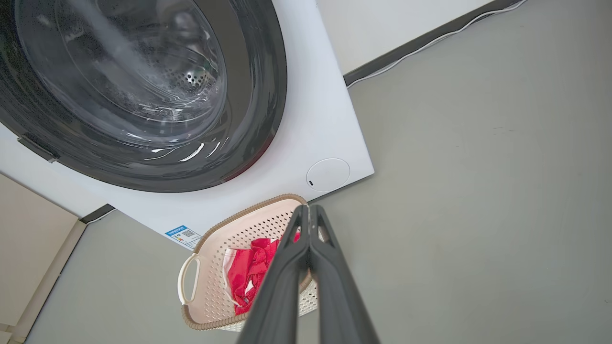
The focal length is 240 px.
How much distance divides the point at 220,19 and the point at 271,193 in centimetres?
36.0

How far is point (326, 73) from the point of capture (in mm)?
417

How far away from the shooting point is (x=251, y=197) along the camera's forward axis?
1.912 feet

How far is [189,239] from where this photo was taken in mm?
648

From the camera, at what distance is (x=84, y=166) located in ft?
1.483

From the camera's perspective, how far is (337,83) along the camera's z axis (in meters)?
0.433

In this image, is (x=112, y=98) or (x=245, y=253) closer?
(x=112, y=98)

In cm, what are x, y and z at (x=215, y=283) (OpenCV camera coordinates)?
(-20.1, 20.2, 52.7)

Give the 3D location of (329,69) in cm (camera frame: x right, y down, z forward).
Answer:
(3.9, -21.3, 41.4)

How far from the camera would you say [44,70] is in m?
0.350

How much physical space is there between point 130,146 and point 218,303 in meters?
0.364

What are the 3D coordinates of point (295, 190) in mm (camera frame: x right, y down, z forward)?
(-29, -3, 590)

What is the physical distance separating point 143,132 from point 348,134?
0.410m

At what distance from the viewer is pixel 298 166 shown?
21.35 inches

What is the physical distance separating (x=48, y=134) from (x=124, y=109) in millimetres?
134

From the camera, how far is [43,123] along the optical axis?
39.2cm

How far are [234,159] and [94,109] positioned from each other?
262 mm

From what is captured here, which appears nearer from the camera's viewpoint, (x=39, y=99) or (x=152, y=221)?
(x=39, y=99)

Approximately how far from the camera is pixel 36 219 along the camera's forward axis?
108.9cm

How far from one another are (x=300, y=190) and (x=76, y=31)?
474mm
